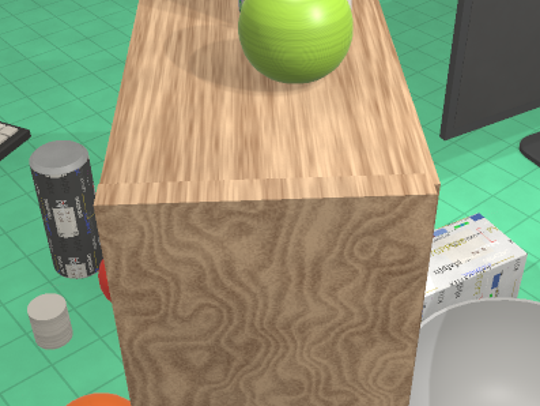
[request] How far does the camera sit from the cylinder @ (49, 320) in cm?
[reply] 71 cm
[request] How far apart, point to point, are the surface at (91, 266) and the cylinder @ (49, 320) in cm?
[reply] 10 cm
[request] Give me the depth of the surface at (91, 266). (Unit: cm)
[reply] 80 cm
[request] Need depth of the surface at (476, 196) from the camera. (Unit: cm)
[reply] 90 cm
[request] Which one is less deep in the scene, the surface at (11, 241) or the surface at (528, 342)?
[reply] the surface at (528, 342)
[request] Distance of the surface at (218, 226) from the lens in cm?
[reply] 42 cm
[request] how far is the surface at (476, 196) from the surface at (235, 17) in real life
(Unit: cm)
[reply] 43 cm
